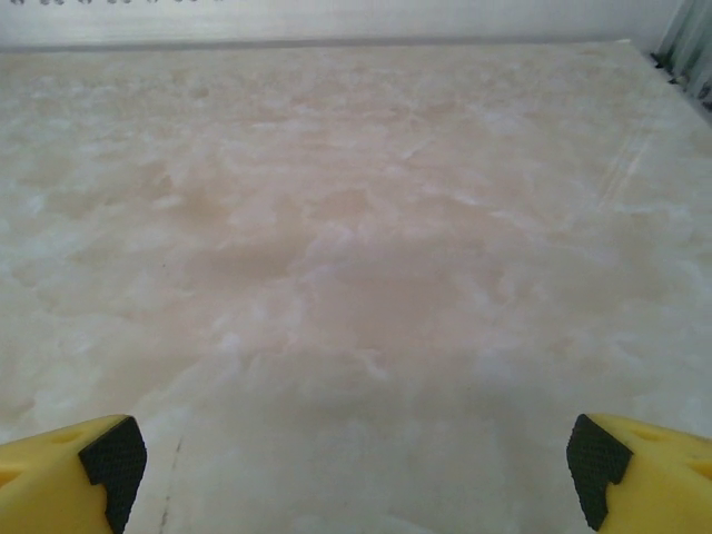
**Estimate, in the real 3D scene, the distance from the surface at (146, 386) to the surface at (170, 108).
A) 0.233 meters
B) 1.067 meters
C) 0.109 meters
D) 0.499 meters**
A

**what depth is the surface at (482, 515) at
A) 0.531 meters
B) 0.077 meters
C) 0.280 meters
D) 0.147 meters**
D

**ok so the surface at (297, 32) and the surface at (517, 145), which one is further away from the camera in this shot
A) the surface at (297, 32)
B) the surface at (517, 145)**
A

